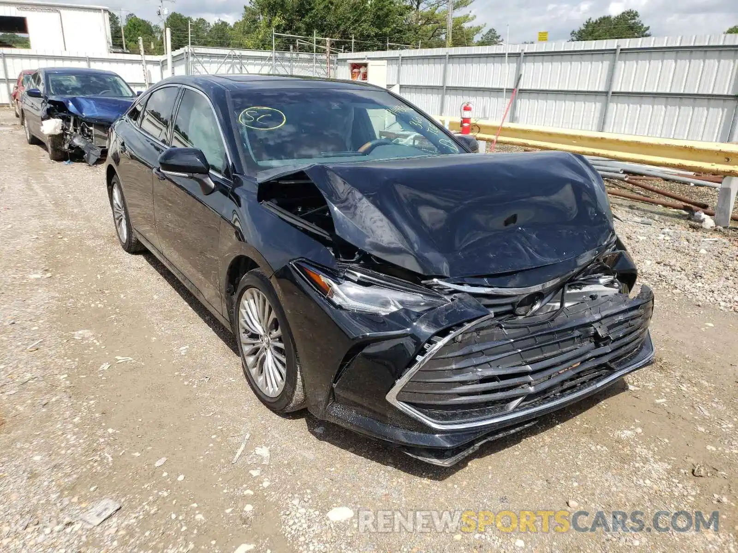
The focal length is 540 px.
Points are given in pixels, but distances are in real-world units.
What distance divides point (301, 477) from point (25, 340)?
8.11 ft

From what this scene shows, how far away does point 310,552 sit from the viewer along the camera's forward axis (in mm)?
2148

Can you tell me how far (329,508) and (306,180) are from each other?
156 cm

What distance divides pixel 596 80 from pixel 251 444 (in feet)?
53.7

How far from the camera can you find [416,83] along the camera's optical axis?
2131 centimetres

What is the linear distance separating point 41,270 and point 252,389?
3.19 metres

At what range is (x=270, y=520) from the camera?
2293 millimetres

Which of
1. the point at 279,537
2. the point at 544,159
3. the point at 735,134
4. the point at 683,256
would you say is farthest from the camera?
the point at 735,134

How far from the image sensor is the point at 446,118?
34.4 ft

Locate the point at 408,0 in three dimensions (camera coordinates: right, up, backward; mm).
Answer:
(3761, 26020, -51156)

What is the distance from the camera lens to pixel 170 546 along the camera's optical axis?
2.15m

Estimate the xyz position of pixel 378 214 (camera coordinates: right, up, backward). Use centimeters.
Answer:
(4, 29, -253)

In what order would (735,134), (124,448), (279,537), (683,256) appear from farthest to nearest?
(735,134)
(683,256)
(124,448)
(279,537)

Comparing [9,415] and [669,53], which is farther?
[669,53]

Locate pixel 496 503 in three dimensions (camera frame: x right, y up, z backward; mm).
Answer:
(569, -1010, -2412)

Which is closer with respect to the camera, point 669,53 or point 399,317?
point 399,317

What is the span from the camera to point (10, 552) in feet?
6.87

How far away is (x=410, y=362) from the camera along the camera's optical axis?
7.21ft

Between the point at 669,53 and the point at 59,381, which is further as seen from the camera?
the point at 669,53

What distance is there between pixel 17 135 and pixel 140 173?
1363cm

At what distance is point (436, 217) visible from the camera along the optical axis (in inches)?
101

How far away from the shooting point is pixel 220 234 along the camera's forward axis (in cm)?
323

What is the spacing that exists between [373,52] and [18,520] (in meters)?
23.9
